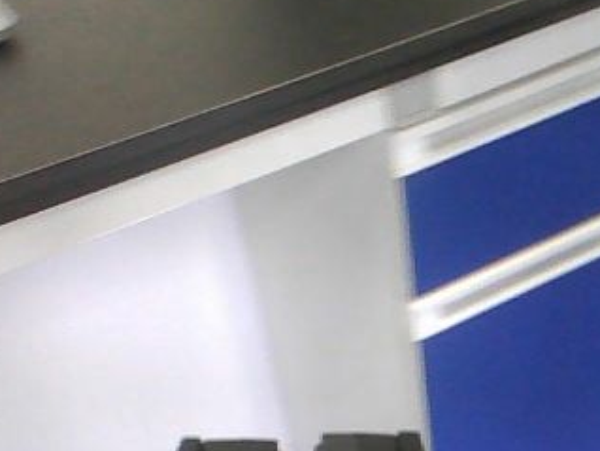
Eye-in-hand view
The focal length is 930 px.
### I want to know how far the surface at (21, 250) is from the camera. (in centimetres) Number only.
50.2

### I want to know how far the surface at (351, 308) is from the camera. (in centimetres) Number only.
77.6

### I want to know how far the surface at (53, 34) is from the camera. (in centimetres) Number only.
61.5

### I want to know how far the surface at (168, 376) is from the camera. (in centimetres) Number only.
105.8

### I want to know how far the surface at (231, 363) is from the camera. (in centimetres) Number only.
108.7

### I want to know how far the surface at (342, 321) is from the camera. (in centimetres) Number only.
81.0

